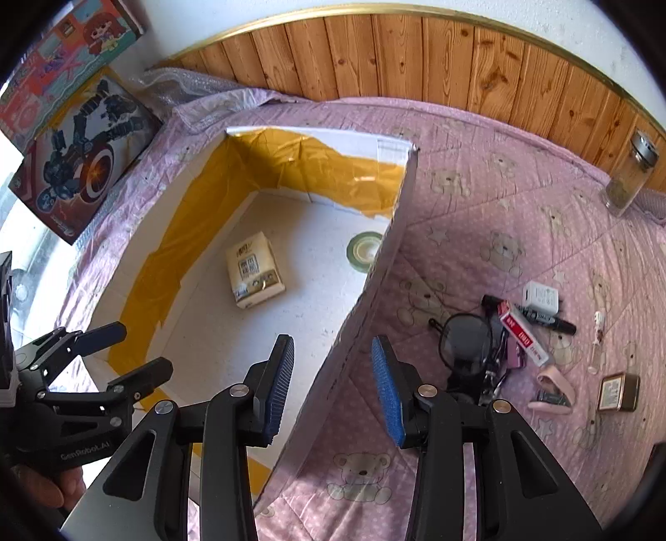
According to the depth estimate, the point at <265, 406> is 7.0 centimeters from the camera.
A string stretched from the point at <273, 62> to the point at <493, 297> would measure 62.0 centimeters.
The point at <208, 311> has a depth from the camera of 28.4 centimeters.
